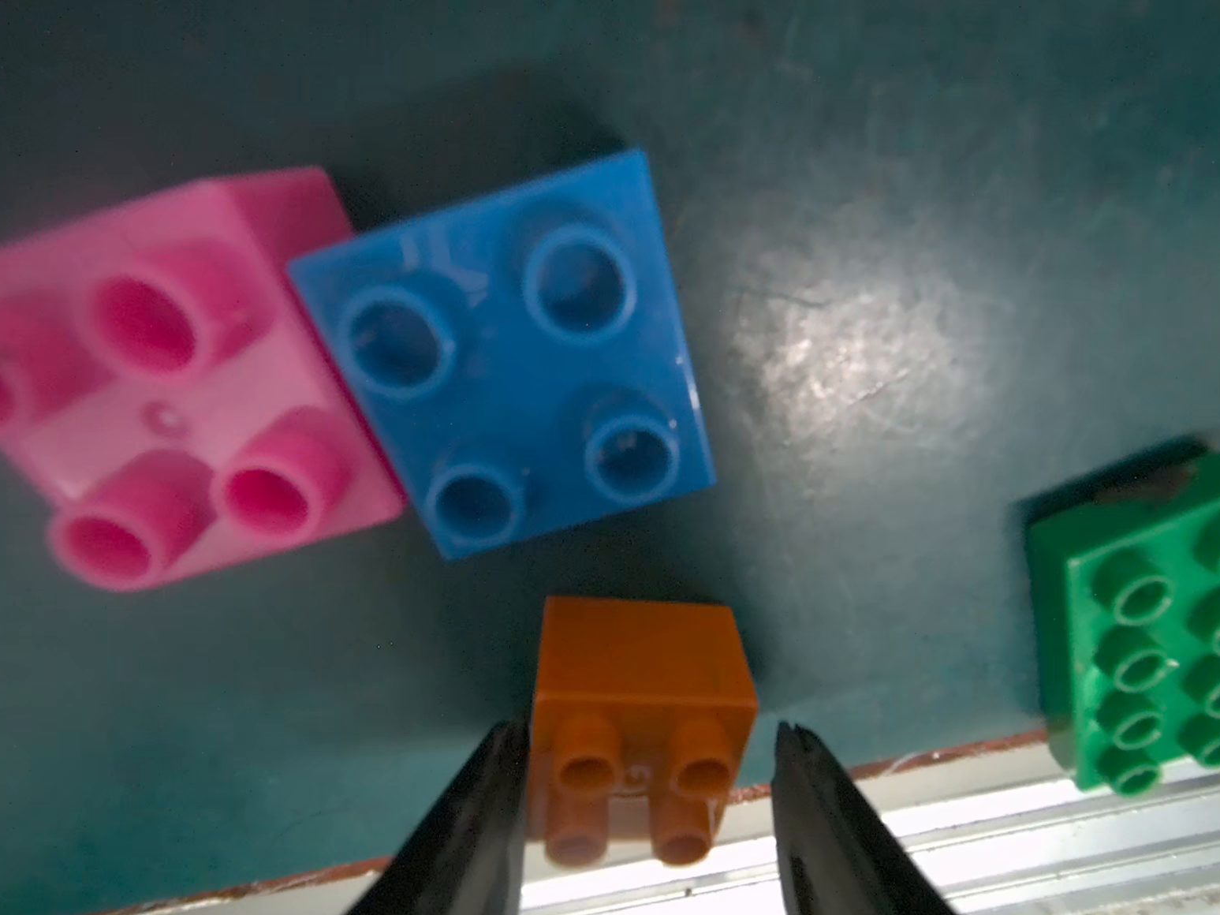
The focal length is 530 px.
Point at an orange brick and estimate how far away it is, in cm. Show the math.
Position in the image: (643, 655)
Edge pixels: (530, 730), (749, 742)
Size in the image = √((749 − 530)² + (742 − 730)²) = 219 px
True size ≈ 3.1 cm
Distance = focal length × true size ÷ size in the image = 530 × 3.1 ÷ 219 = 7.5 cm
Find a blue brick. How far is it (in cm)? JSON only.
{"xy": [511, 353], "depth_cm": 5.1}
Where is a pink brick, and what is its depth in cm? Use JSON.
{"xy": [151, 369], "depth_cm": 4.6}
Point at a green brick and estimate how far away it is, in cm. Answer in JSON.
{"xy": [1160, 614], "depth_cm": 8.4}
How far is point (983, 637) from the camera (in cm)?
9.7
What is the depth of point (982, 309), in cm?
6.9
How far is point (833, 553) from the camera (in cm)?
8.5
